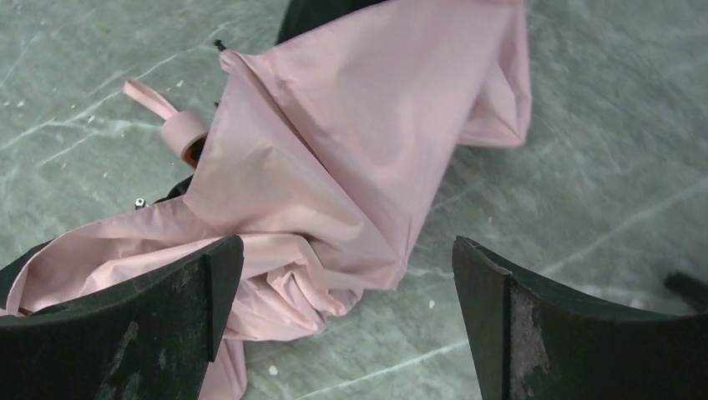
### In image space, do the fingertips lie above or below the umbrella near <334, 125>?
below

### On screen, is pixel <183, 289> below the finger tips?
yes

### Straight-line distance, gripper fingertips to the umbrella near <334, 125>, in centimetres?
5.2

